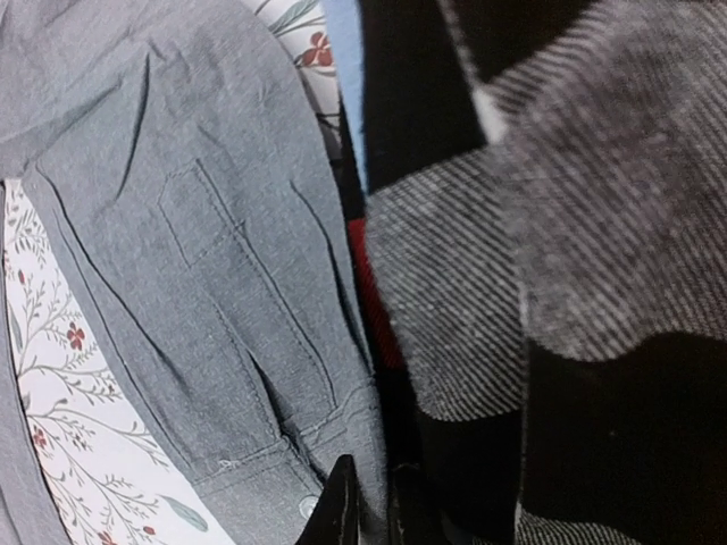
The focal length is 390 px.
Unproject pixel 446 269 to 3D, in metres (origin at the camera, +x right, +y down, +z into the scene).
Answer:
(0.011, 0.000, 0.050)

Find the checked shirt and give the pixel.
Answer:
[591, 227]

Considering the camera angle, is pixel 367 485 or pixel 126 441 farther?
pixel 126 441

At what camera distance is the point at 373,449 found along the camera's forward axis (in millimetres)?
101

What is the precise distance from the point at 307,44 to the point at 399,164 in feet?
0.321

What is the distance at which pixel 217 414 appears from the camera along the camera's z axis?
122 mm

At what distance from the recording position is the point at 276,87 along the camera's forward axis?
0.116m

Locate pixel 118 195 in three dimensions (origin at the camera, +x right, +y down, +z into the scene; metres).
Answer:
(-0.101, -0.031, 0.134)

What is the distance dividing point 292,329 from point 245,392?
1.10 inches

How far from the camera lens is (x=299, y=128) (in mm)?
114

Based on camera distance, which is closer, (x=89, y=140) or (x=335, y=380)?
(x=335, y=380)

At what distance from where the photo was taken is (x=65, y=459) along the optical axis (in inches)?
5.88

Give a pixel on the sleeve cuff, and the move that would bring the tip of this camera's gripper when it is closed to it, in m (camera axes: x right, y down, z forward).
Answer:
(284, 454), offset (-0.028, 0.008, 0.022)

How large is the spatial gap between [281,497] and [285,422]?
3.0 cm

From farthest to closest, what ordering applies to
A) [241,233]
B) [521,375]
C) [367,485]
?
[241,233] > [367,485] > [521,375]

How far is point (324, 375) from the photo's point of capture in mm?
113

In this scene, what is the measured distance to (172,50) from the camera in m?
0.126

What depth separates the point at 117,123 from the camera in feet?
0.433

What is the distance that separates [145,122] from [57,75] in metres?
0.092
